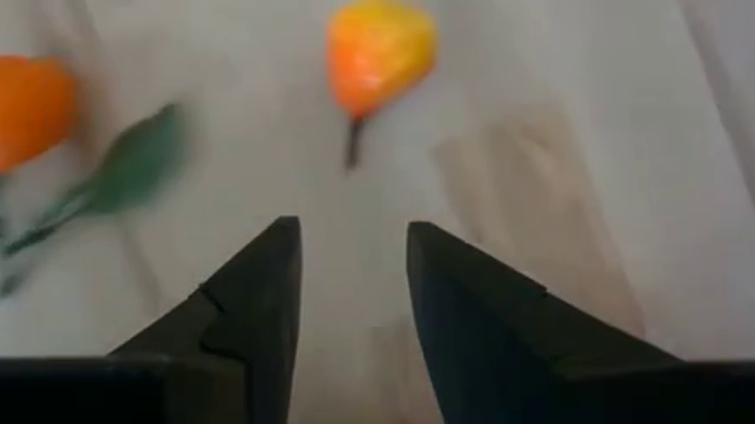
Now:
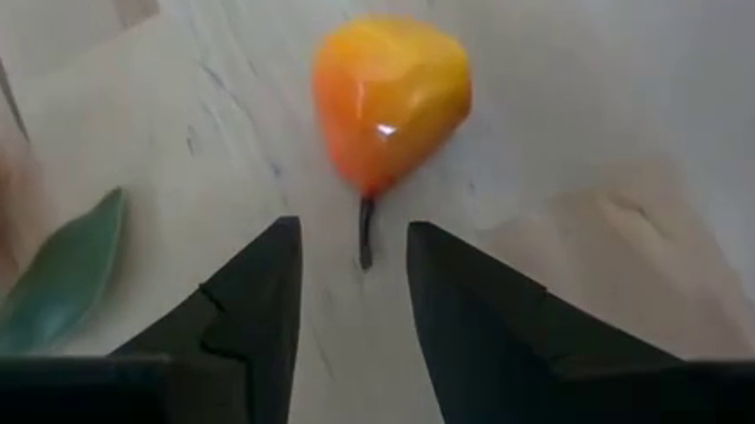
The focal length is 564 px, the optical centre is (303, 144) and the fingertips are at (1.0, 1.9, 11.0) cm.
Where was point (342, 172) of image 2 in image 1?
[340, 103]
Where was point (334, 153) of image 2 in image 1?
[336, 90]
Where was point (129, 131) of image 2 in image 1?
[183, 57]
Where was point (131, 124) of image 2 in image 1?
[185, 52]
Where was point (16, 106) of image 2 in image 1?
[93, 31]
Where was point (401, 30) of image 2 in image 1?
[391, 12]
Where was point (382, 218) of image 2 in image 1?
[366, 136]
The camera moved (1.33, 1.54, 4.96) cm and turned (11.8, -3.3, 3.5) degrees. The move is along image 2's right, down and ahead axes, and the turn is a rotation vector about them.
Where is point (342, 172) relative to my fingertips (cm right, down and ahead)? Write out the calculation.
In image 1: (340, 103)
Lens distortion: small
Corrected for the turn = (340, 103) rotated by (-11.8, 3.3, -3.5) degrees = (374, 217)
Disparity in y = 217 - 172 = 45 px
Pixels from centre = 217 - 144 = 73 px
Depth = (focal length * move down - pixels from centre * move ahead) / disparity = (564 * 1.54 - 73 * 4.96) / 45 = (868.56 - 362.08) / 45 = 506.48 / 45 = 11.3 cm
Right of the camera = (x - centre x) * depth / focal length = (342 - 303) * 11.3 / 564 = 0.8 cm
Down from the camera = (y - centre y) * depth / focal length = (172 - 144) * 11.3 / 564 = 0.6 cm
Offset = (right, down, depth) - fingertips = (0.8, 0.6, 11.3) - (1.0, 1.9, 11.0) = (-0.2, -1.3, 0.3) cm
Between the fingers? maybe
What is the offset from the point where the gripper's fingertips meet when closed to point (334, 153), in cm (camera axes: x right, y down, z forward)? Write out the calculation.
In image 1: (336, 90)
Lens distortion: small
Corrected for the turn = (336, 90) rotated by (-11.8, 3.3, -3.5) degrees = (369, 204)
Disparity in y = 204 - 153 = 51 px
Pixels from centre = 204 - 144 = 60 px
Depth = (focal length * move down - pixels from centre * move ahead) / disparity = (564 * 1.54 - 60 * 4.96) / 51 = (868.56 - 297.6) / 51 = 570.96 / 51 = 11.2 cm
Right of the camera = (x - centre x) * depth / focal length = (334 - 303) * 11.2 / 564 = 0.6 cm
Down from the camera = (y - centre y) * depth / focal length = (153 - 144) * 11.2 / 564 = 0.2 cm
Offset = (right, down, depth) - fingertips = (0.6, 0.2, 11.2) - (1.0, 1.9, 11.0) = (-0.4, -1.7, 0.2) cm
Between the fingers? maybe
